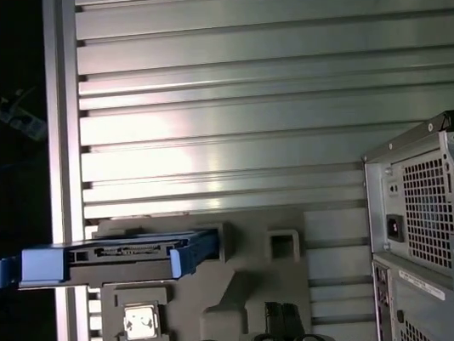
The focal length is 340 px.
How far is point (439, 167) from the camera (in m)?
0.224
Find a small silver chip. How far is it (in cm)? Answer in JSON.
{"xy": [141, 322], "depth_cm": 33.6}
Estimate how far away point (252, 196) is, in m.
0.358
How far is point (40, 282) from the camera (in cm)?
20.0
